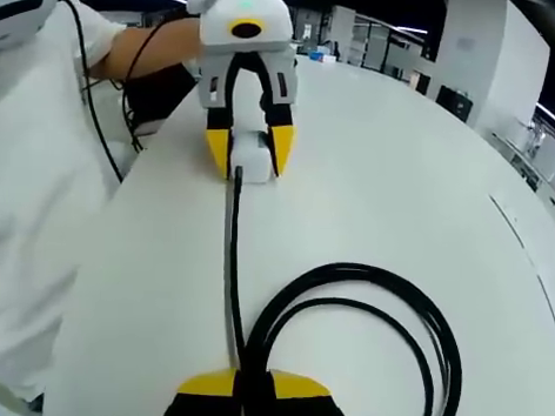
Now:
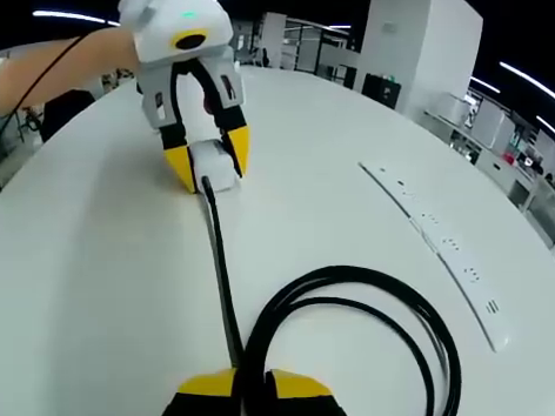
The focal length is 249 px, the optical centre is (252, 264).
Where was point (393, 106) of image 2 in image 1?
[464, 120]
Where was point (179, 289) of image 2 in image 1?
[454, 272]
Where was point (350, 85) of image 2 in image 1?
[423, 91]
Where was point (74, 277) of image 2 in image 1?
[376, 249]
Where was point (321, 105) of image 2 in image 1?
[436, 124]
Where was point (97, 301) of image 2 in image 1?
[409, 273]
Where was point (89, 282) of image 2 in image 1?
[394, 256]
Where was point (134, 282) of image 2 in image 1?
[428, 262]
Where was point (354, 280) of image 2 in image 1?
moved
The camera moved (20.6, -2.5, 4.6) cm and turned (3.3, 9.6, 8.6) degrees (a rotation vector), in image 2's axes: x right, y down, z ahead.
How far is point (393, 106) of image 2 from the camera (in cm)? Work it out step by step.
Same point in image 1: (464, 120)
Lens distortion: too large to triangulate
Depth by eye ≈ 197.1 cm
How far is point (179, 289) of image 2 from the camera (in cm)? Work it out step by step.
Same point in image 1: (454, 272)
Lens distortion: too large to triangulate
Depth by eye ≈ 16.1 cm
